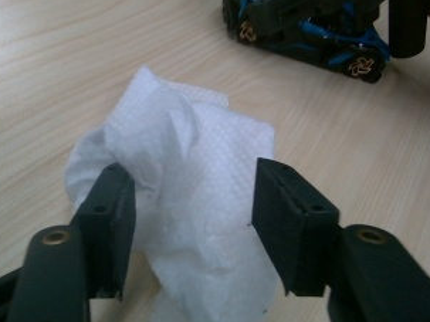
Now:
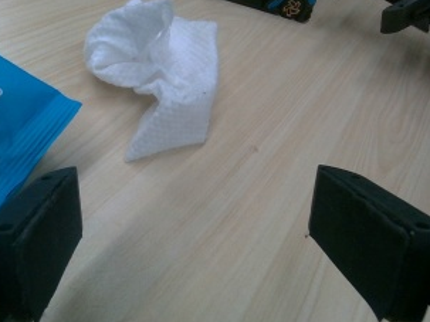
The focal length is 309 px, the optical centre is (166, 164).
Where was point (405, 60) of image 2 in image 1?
out of view
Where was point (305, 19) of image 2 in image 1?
[376, 79]
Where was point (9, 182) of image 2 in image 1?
out of view
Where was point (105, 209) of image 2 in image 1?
out of view
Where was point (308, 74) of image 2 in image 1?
[390, 172]
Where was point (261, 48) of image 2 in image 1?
[324, 133]
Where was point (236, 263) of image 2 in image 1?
out of view
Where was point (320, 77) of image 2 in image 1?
[406, 176]
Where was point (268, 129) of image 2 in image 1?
hidden
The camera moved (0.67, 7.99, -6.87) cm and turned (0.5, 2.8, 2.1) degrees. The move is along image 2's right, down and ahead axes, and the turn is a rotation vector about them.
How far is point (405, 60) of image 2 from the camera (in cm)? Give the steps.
In image 1: out of view, so can't triangulate
Estimated depth ≈ 32.7 cm
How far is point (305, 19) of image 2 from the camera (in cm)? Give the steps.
In image 1: (376, 79)
Lens distortion: small
Without the rotation = (376, 79) rotated by (-0.5, -2.8, -2.1) degrees = (351, 77)
Disparity in y = 77 - 19 = 58 px
Pixels from centre = 77 - 164 = -87 px
Depth = (focal length × move down - pixels from centre × move ahead) / disparity = (309 × 7.99 - (-87) × (-6.87)) / 58 = (2468.91 - 597.69) / 58 = 1871.22 / 58 = 32.3 cm
